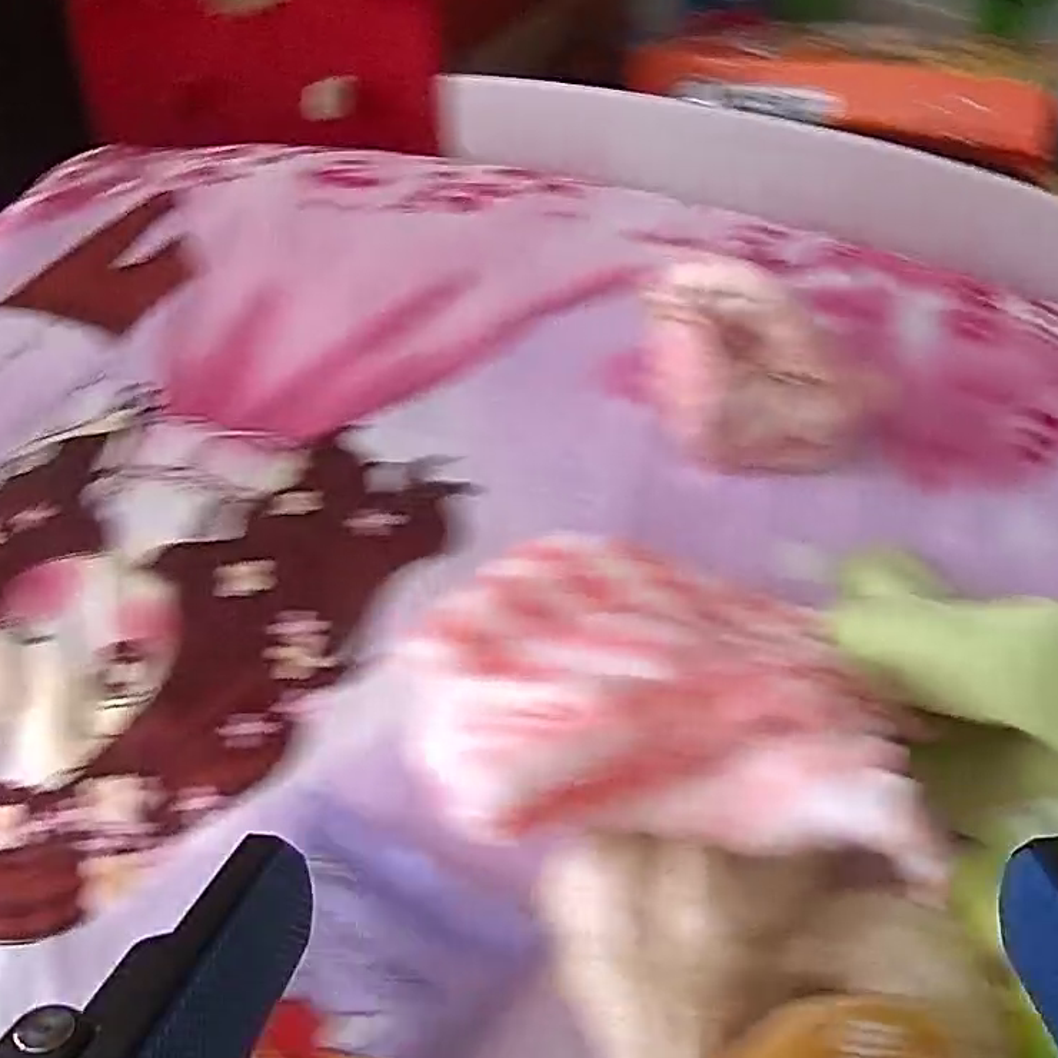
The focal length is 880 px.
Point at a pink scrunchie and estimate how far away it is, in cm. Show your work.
Location: (755, 362)
Edges: (678, 440), (808, 307)
Size in pixels = sqrt((808 - 678)**2 + (440 - 307)**2) = 186 px
Physical size ~ 5.7 cm
Distance from the camera = focal length * physical size / size in pixels = 880 * 5.7 / 186 = 27.0 cm
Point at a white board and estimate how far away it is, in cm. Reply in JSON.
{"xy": [824, 169], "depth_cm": 37.2}
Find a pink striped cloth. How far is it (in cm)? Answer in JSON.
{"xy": [655, 707], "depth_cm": 16.6}
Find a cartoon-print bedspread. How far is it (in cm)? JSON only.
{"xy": [83, 549], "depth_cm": 24.2}
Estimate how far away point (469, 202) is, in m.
0.368
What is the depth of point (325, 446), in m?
0.274
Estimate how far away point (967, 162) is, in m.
0.365
